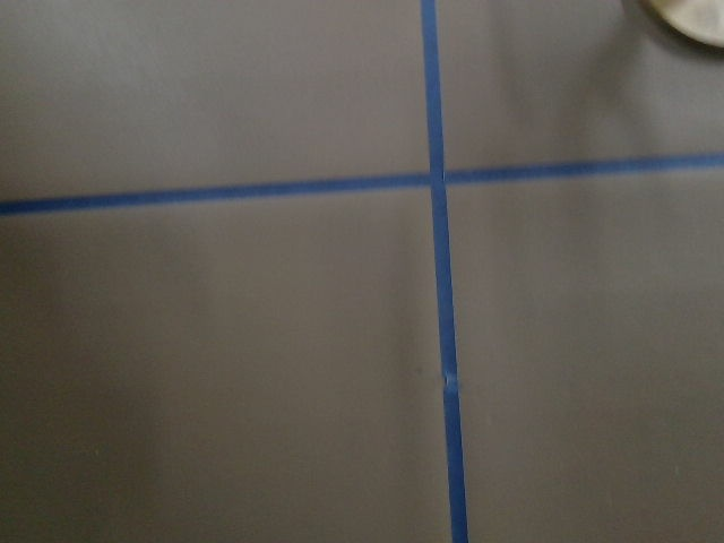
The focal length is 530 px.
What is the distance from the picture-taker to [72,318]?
1.185ft

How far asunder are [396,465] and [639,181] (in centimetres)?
23.9

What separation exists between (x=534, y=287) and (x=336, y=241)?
0.132 m

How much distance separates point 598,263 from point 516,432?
0.391 ft

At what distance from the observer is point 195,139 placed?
0.368 meters

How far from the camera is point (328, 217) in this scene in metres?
0.353

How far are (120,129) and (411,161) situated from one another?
20.8cm

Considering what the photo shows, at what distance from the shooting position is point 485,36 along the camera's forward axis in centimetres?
35.7

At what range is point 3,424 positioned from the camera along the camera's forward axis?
1.171 feet

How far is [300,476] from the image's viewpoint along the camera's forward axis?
1.104 feet

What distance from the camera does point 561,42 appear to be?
0.352 m

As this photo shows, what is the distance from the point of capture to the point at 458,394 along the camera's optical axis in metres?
0.333

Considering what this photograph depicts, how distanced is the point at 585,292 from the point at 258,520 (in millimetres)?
254

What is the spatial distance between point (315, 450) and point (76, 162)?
0.262 meters

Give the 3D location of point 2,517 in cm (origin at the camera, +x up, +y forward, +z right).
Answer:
(-16.3, 35.0, -24.1)

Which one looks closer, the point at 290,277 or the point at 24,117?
the point at 290,277

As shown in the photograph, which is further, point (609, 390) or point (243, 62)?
point (243, 62)

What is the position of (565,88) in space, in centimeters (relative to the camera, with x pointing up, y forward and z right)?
(12.3, 34.8, 13.4)

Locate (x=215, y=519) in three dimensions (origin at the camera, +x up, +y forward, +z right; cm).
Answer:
(-15.8, 33.8, -9.5)

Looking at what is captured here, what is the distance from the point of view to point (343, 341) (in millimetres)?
343

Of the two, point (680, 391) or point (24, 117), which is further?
point (24, 117)
